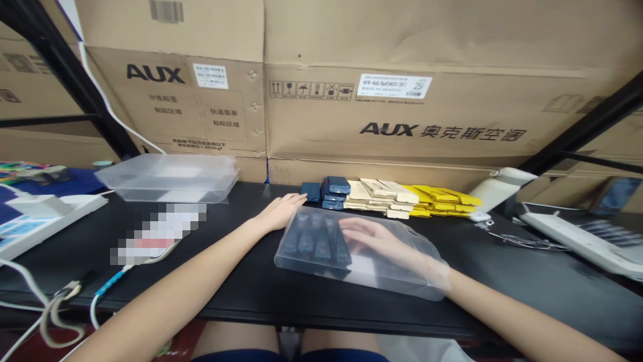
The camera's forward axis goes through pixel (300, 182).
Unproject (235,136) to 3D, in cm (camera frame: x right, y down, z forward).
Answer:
(-17.5, -16.2, 42.4)

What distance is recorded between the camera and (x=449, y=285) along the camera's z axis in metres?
0.217

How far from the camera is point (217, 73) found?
0.328m

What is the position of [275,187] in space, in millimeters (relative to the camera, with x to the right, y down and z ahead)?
(-86, 24, 550)

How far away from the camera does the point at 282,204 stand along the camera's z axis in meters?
0.362

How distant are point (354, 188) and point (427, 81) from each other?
0.342 meters

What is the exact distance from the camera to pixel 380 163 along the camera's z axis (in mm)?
456

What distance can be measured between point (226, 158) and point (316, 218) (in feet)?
1.077

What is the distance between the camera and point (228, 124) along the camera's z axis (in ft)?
1.318

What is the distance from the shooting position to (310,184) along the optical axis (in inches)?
19.34

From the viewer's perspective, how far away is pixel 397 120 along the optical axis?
37.0cm

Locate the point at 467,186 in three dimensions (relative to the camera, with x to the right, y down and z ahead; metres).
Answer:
(0.527, 0.020, 0.501)

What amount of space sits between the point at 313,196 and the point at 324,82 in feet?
1.134

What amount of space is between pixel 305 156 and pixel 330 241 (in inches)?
11.81

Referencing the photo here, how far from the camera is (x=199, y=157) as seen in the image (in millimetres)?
438

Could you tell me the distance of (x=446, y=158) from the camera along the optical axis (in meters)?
0.437
